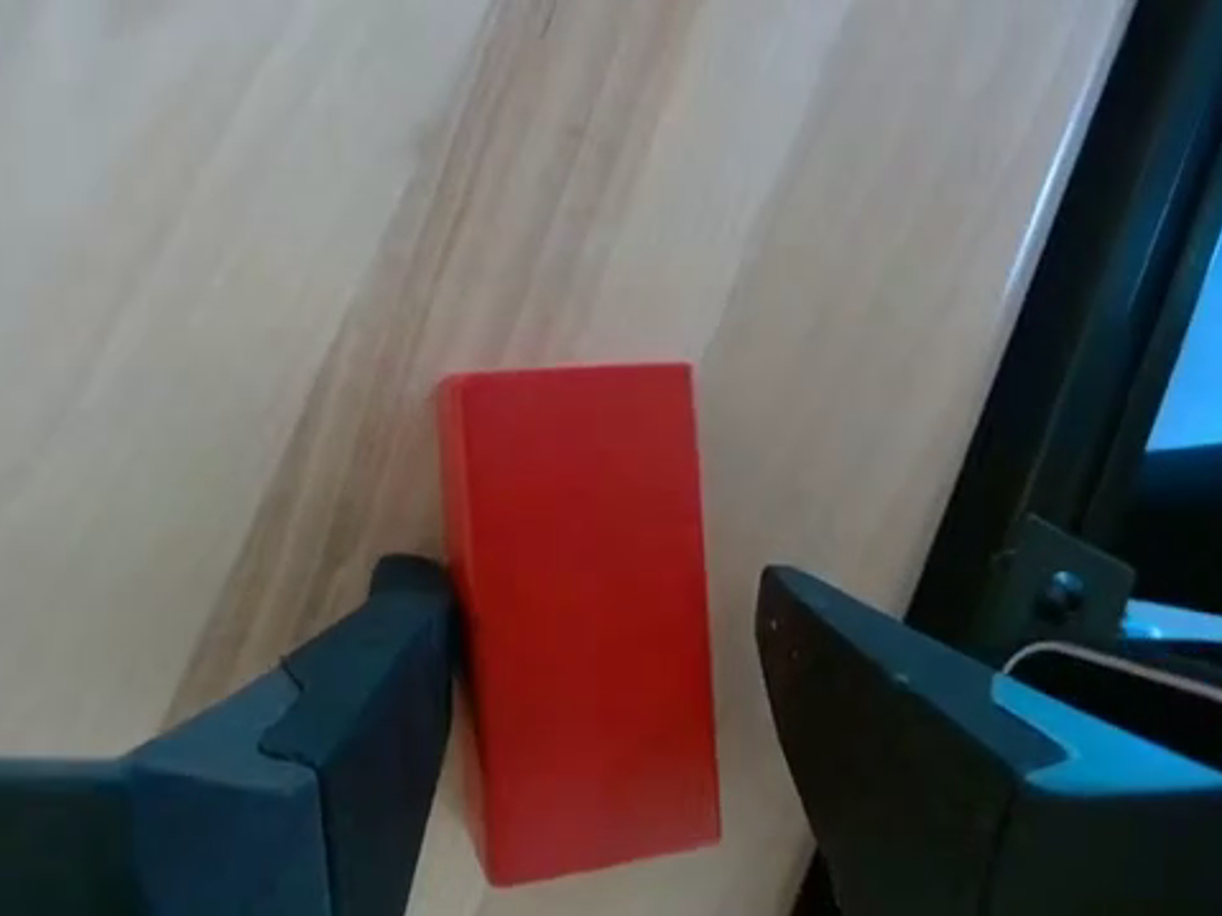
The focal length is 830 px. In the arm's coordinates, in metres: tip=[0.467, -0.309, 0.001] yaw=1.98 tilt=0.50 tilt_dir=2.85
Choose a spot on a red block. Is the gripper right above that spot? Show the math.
Red block: at (580, 613)
Where the gripper would land: (599, 613)
Error right in the picture ≈ -0.011 m
Error up in the picture ≈ 0.004 m
Picture right, in the arm's axes = (cos(yaw), sin(yaw)) = (cos(1.98), sin(1.98)) = (-0.398, 0.917)
Picture up, in the arm's axes = (-sin(yaw), cos(yaw)) = (-0.917, -0.398)
Move = error right × picture right + error up × picture up = -0.011 × (-0.398, 0.917) + 0.004 × (-0.917, -0.398) = (0.001, -0.012) m
Target = tip + move = (0.467, -0.309) + (0.001, -0.012) = (0.468, -0.321) m
Distance to move = √(0.001² + (-0.012)²) = 0.012 m
Lined up (within 0.02 m)? 0.012 < 0.02, so yes
